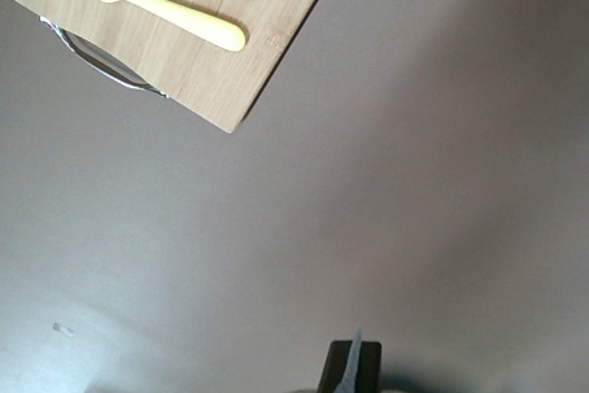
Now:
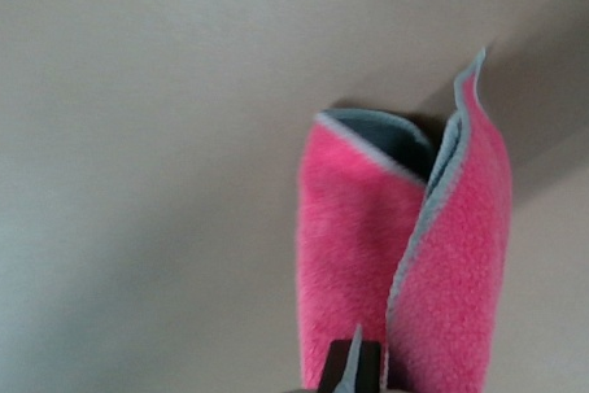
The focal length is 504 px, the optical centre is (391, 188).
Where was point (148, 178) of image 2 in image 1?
[271, 243]
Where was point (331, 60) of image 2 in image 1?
[354, 181]
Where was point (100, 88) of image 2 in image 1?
[239, 205]
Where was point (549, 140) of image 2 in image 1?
[484, 205]
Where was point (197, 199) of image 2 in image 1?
[299, 251]
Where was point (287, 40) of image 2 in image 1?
[329, 174]
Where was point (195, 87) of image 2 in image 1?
[286, 200]
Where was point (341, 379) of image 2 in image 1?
on the gripper
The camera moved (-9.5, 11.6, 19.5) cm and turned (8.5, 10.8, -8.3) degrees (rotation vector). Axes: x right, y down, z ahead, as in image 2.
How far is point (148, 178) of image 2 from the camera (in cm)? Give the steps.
Same point in image 1: (271, 243)
Lens distortion: small
With the camera's turn undone = (271, 243) rotated by (-8.5, -10.8, 8.3) degrees = (147, 300)
Shift in y = 300 − 178 = 122 px
Pixels from centre = 300 − 188 = 112 px
Depth = (focal length × move down − pixels from centre × move ahead) / shift = (504 × 11.6 − 112 × 19.5) / 122 = (5846.4 − 2184) / 122 = 3662.4 / 122 = 30.0 cm
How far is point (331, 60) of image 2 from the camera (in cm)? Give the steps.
Same point in image 1: (354, 181)
Lens distortion: small
With the camera's turn undone = (354, 181) rotated by (-8.5, -10.8, 8.3) degrees = (251, 245)
Shift in y = 245 − 60 = 185 px
Pixels from centre = 245 − 188 = 57 px
Depth = (focal length × move down − pixels from centre × move ahead) / shift = (504 × 11.6 − 57 × 19.5) / 185 = (5846.4 − 1111.5) / 185 = 4734.9 / 185 = 25.6 cm
